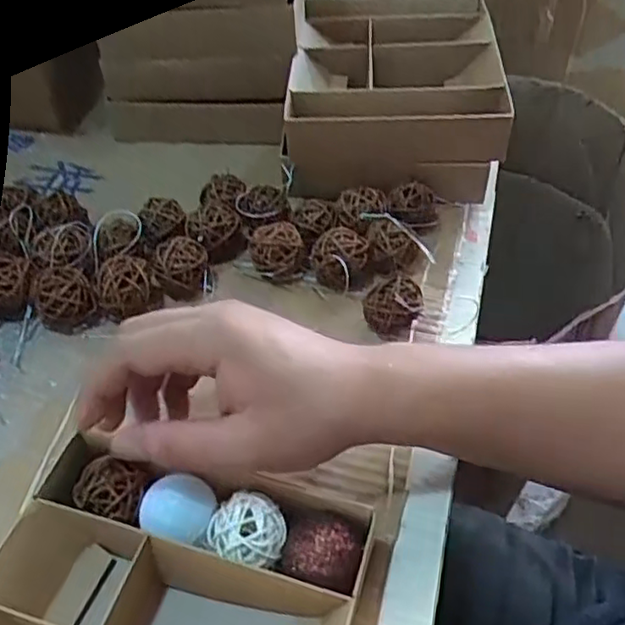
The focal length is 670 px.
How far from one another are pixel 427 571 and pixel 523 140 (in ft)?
2.640

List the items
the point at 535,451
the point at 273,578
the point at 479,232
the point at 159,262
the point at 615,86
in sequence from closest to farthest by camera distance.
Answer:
the point at 273,578
the point at 535,451
the point at 159,262
the point at 479,232
the point at 615,86

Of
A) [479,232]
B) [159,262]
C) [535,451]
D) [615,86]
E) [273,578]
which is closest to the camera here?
[273,578]

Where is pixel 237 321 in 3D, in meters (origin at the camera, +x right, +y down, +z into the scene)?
(-0.035, 0.004, 0.308)

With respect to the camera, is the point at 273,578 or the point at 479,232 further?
the point at 479,232

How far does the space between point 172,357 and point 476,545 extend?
277 mm

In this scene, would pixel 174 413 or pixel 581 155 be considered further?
pixel 581 155

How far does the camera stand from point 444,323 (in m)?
0.456

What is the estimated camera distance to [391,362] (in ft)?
1.089

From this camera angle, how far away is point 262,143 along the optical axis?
573mm

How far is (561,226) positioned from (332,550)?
0.809 m

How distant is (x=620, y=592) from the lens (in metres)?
0.441

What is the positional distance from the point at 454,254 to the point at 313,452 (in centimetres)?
24.1

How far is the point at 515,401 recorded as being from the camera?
0.335 metres

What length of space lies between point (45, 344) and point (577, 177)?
943 millimetres

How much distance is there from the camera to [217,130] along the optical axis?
56.8 cm

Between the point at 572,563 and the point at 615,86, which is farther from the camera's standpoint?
the point at 615,86

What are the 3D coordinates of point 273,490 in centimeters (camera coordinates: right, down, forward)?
(-1.9, 8.9, 33.4)

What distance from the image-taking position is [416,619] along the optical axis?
13.00 inches

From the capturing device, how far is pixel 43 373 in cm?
42.5

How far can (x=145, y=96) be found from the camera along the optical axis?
55.0cm

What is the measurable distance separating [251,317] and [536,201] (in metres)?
0.755

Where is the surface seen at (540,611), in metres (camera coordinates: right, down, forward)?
(0.143, 0.188, 0.418)
